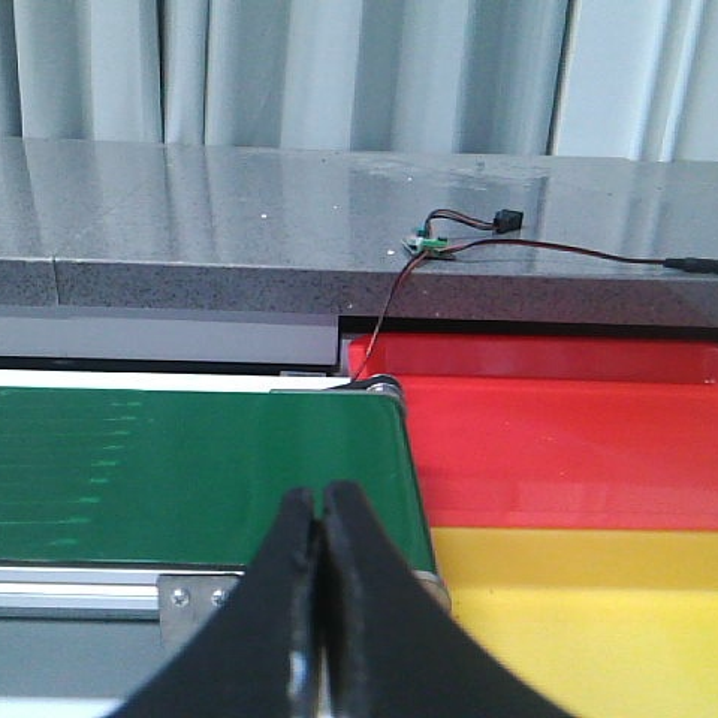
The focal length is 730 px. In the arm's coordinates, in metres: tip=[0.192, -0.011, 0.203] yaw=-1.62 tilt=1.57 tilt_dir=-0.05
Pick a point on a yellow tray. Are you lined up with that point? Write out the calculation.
Yellow tray: at (618, 614)
Where the gripper would land if lowered vertically: below the picture
Error right in the picture ≈ 0.146 m
Error up in the picture ≈ 0.196 m
Picture right, in the arm's axes = (cos(yaw), sin(yaw)) = (cos(-1.62), sin(-1.62)) = (-0.049, -0.999)
Picture up, in the arm's axes = (-sin(yaw), cos(yaw)) = (0.999, -0.049)
Move = error right · picture right + error up · picture up = 0.146 · (-0.049, -0.999) + 0.196 · (0.999, -0.049) = (0.189, -0.155) m
Goal = tip + move = (0.192, -0.011) + (0.189, -0.155) = (0.381, -0.166) m
Length of the move = √(0.189² + (-0.155)²) = 0.244 m
Lined up (within 0.02 m)? 0.244 ≥ 0.02, so no
